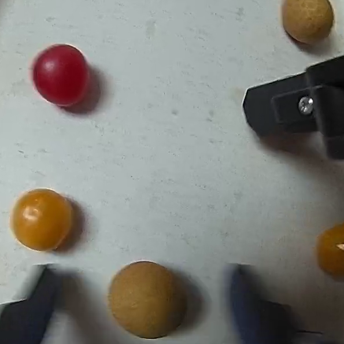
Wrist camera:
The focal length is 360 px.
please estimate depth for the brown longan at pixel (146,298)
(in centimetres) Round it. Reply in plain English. The estimated depth of the brown longan at pixel (146,298) from the camera is 11cm.
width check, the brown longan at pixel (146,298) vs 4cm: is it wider No.
